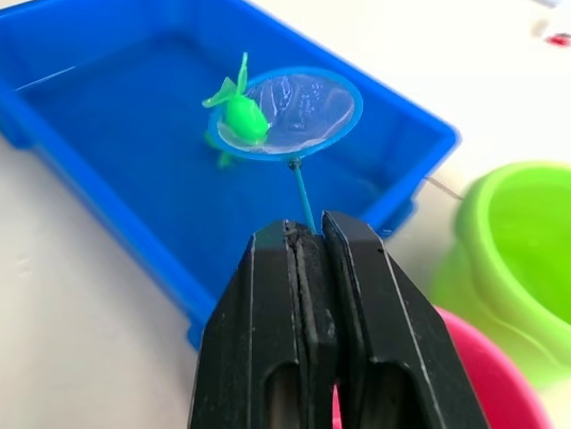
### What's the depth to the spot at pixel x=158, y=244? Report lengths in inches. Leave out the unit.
8

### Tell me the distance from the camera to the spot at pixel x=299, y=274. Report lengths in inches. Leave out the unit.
3

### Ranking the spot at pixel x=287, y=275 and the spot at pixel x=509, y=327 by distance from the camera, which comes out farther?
spot at pixel x=509, y=327

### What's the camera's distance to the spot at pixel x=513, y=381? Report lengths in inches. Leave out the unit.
7

